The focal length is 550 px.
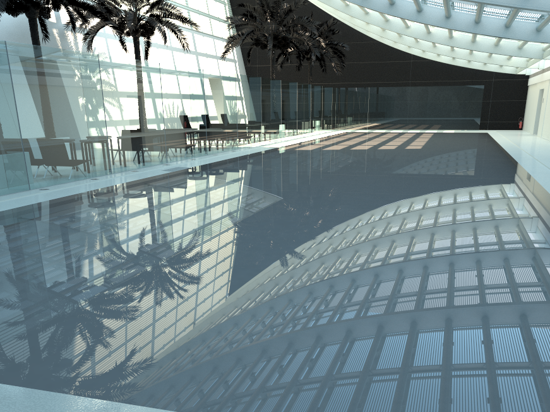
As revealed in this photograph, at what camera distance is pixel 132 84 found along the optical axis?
1475 centimetres

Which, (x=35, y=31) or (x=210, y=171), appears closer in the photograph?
(x=210, y=171)

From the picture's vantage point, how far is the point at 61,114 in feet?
39.7

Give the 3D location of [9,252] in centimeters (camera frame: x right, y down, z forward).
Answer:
(-306, 53, 639)

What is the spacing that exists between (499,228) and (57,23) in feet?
66.4

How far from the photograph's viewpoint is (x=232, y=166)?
15.9 m

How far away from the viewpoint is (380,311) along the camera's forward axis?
14.2 feet

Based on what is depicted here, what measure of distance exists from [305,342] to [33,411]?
1.77m

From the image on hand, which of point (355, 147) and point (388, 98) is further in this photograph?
point (388, 98)

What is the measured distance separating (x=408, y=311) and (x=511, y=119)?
1414 inches

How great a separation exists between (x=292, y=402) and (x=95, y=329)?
5.96 ft

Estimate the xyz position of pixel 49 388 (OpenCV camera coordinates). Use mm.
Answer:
(-1323, 1058, 3094)

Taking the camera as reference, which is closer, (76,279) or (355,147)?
(76,279)

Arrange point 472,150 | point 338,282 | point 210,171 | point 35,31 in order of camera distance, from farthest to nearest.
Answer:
1. point 472,150
2. point 35,31
3. point 210,171
4. point 338,282

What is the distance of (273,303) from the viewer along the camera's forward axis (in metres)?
4.55

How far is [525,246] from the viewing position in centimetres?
641

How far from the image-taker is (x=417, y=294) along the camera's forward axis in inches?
186

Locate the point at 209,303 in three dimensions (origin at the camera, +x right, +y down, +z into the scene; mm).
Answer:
(-547, 806, 4561)

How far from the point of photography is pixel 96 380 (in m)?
3.19

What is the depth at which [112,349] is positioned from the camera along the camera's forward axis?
365 centimetres

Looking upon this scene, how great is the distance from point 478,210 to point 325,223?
2.62 metres

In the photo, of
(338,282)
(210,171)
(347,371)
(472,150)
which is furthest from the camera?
(472,150)

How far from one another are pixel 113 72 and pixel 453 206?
8828 mm
